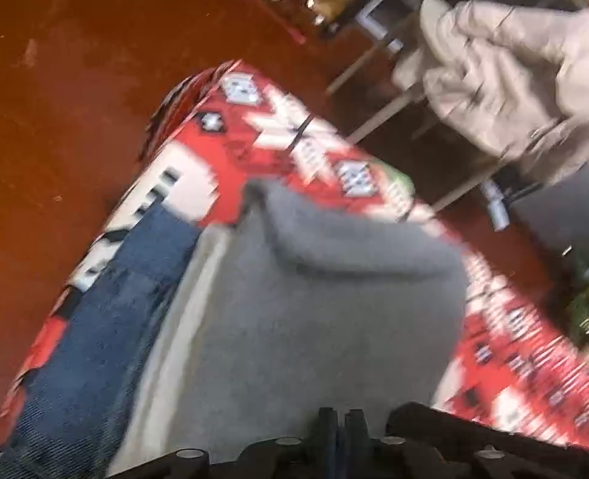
**Question:** Could you estimate how far the spot at (x=64, y=478) is from the camera? Roughly is fine.
**Answer:** 151 mm.

**Question:** Give me the range from the camera to the spot at (x=387, y=370). Roughly is fine.
**Answer:** I'd estimate 174 mm.

**Question:** Judging from the image, how far is the spot at (x=317, y=41) from the spot at (x=288, y=403)? Roughly is fine.
**Answer:** I'd say 1538 mm.

**Question:** Does the spot at (x=343, y=6) or the spot at (x=478, y=22) sit farther from the camera?
**Answer:** The spot at (x=343, y=6) sits farther back.

**Question:** what is distance of the spot at (x=288, y=403) to the camera
Roughly is fine.
**Answer:** It's 150 mm away.

